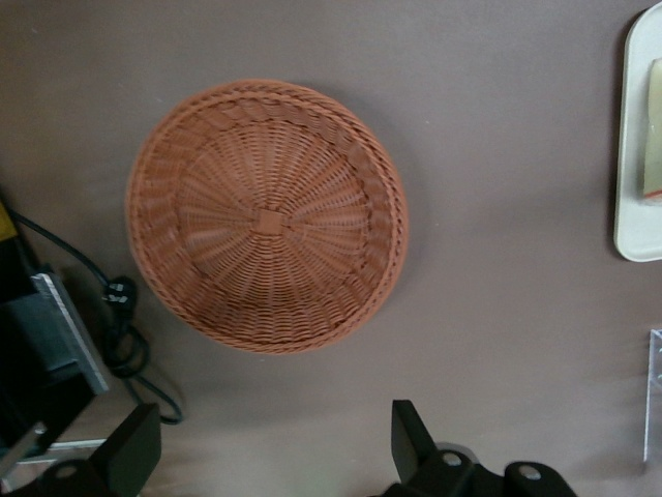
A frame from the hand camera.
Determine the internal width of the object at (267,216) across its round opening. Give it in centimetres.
26.4
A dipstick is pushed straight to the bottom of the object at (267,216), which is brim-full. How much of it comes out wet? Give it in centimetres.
4.5
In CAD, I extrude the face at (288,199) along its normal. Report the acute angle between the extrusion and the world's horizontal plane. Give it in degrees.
88
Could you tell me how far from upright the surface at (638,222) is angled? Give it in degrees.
89
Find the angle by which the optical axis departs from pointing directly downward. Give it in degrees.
17
